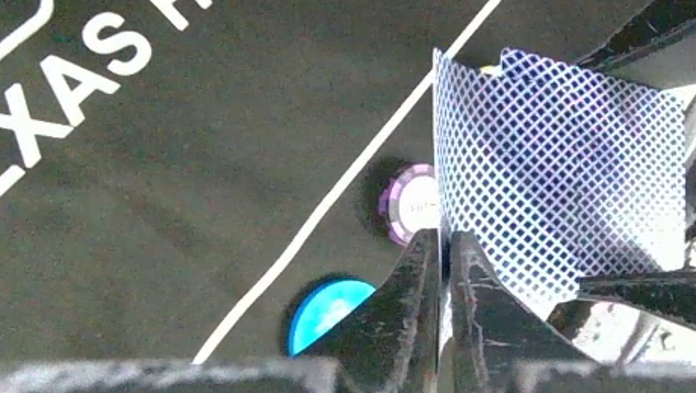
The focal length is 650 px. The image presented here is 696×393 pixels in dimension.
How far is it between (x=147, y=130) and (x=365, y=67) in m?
0.101

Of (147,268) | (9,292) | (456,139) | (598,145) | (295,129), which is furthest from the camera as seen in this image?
(295,129)

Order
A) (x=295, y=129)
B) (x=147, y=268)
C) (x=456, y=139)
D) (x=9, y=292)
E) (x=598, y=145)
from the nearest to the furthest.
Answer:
(x=456, y=139) → (x=598, y=145) → (x=9, y=292) → (x=147, y=268) → (x=295, y=129)

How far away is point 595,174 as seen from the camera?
19.3 cm

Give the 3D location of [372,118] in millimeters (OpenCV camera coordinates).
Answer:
(13, -37, 307)

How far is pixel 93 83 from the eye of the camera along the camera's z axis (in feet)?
0.805

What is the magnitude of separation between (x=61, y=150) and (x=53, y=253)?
3.6 centimetres

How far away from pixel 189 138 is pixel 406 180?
99mm

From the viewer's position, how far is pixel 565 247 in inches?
7.41

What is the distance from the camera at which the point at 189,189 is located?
265mm

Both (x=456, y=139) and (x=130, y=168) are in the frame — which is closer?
(x=456, y=139)

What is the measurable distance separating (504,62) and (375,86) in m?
0.136

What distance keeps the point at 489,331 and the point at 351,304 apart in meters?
0.216

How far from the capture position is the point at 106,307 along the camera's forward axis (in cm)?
25.3

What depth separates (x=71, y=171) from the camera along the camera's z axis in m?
0.244

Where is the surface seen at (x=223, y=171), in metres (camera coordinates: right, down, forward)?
(-0.049, -0.010, 0.272)

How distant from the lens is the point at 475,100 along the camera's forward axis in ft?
0.565

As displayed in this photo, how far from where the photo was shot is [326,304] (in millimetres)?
293

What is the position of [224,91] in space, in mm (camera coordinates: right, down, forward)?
(-48, -42, 270)

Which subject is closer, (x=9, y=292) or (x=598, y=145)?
(x=598, y=145)

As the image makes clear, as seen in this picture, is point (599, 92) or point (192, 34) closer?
point (599, 92)

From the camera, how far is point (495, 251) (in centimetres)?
17.4

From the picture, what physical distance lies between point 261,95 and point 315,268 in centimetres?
7.9
